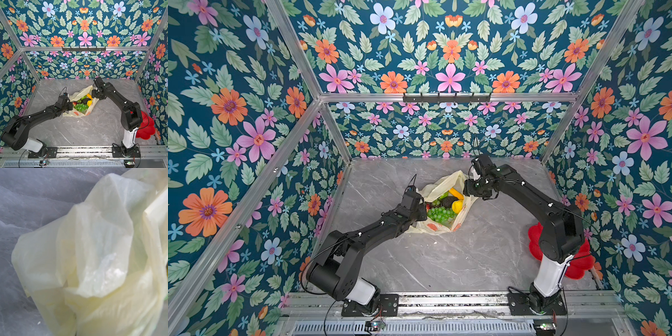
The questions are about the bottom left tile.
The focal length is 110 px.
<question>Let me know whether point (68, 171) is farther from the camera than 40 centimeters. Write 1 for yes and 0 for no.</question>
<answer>0</answer>
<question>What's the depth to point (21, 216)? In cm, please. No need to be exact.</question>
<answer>about 17 centimeters</answer>
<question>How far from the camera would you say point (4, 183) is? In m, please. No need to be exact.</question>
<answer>about 0.18 meters</answer>
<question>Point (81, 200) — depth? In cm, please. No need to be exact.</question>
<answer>about 21 centimeters</answer>
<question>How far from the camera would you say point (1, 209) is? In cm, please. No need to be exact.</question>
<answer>about 17 centimeters</answer>
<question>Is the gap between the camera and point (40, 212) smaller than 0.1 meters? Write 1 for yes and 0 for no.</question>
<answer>0</answer>
